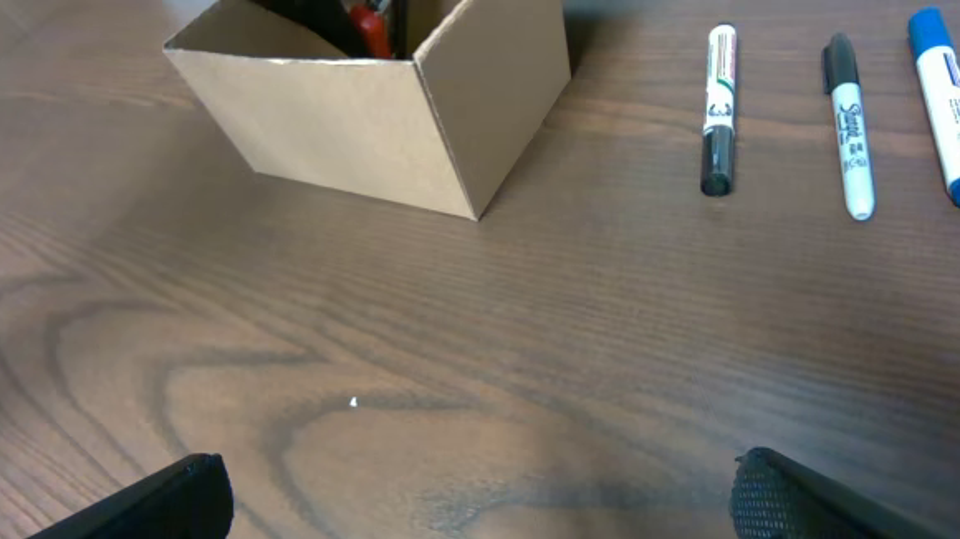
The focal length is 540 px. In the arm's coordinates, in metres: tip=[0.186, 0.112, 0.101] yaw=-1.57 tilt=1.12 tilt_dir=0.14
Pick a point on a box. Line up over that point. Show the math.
Box: at (404, 131)
Where the gripper would land: below the picture
Gap right in the picture ≈ -0.051 m
Gap up in the picture ≈ 0.192 m
Picture right, in the arm's axes = (cos(yaw), sin(yaw)) = (cos(-1.57), sin(-1.57)) = (0.001, -1.000)
Picture up, in the arm's axes = (-sin(yaw), cos(yaw)) = (1.000, 0.001)
Move = gap right · picture right + gap up · picture up = -0.051 · (0.001, -1.000) + 0.192 · (1.000, 0.001) = (0.192, 0.051) m
Target = tip + move = (0.186, 0.112) + (0.192, 0.051) = (0.378, 0.163) m
Length of the move = √(0.192² + 0.051²) = 0.199 m
Lined up before moving (within 0.02 m)? 0.199 ≥ 0.02, so no
